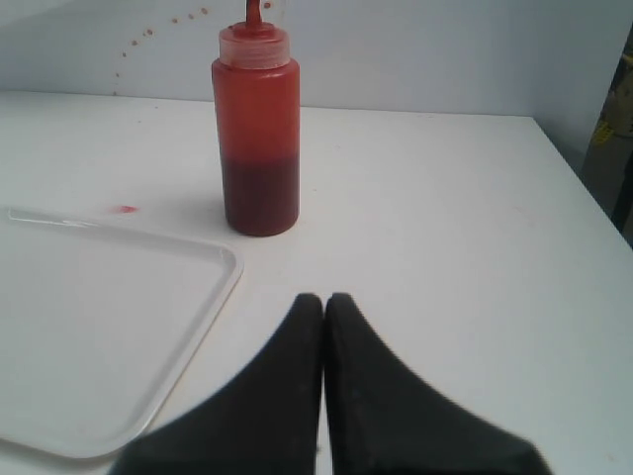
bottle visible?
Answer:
Yes.
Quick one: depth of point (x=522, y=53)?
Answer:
25.8in.
